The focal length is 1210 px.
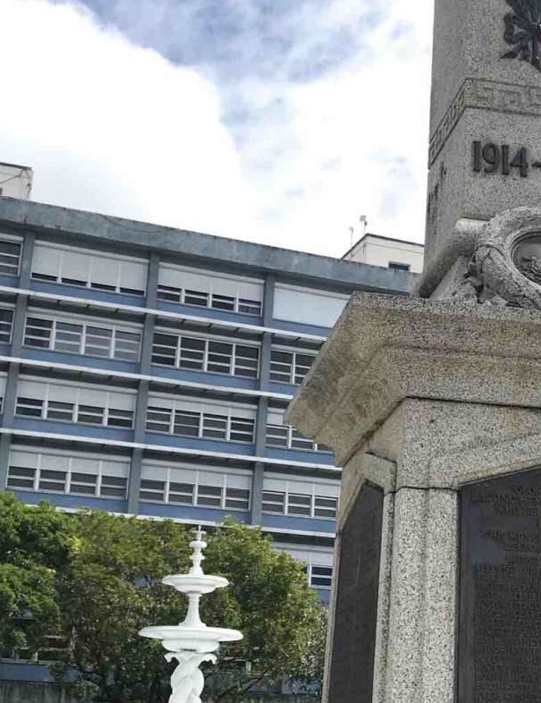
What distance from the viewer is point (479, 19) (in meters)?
6.48

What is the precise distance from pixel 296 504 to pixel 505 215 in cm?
5202

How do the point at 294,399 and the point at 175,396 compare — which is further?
the point at 175,396

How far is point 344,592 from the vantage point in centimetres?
600

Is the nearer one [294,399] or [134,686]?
[294,399]

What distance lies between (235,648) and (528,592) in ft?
125

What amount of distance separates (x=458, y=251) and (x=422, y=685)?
218 cm

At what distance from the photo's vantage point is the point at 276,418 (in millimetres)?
58174

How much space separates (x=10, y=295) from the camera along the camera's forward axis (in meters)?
55.1

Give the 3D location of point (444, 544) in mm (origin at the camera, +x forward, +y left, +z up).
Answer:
(5006, -730, -808)

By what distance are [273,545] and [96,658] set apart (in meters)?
15.4

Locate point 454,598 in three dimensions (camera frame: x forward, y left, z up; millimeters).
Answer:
(4927, -760, -1021)

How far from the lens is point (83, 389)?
5543 centimetres

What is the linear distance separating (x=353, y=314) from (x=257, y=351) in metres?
53.3

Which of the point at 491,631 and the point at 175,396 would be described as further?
the point at 175,396

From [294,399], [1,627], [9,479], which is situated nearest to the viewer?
[294,399]

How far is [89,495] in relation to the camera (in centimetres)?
5420

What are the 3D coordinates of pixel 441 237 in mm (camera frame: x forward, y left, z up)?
(6314, -899, 601)

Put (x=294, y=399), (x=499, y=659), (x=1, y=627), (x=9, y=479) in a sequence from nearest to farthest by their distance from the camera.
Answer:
(x=499, y=659) < (x=294, y=399) < (x=1, y=627) < (x=9, y=479)

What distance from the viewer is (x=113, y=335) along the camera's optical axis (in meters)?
56.7

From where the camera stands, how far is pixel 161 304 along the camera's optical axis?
5726cm

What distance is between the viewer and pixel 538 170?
20.4 ft

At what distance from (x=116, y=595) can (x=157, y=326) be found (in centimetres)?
1855
